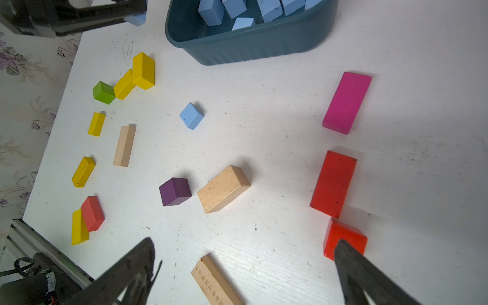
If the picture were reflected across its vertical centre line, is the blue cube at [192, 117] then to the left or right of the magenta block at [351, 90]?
right

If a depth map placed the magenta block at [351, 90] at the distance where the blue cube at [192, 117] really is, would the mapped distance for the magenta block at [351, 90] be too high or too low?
too high

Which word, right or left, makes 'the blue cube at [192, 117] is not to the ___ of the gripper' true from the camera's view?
right

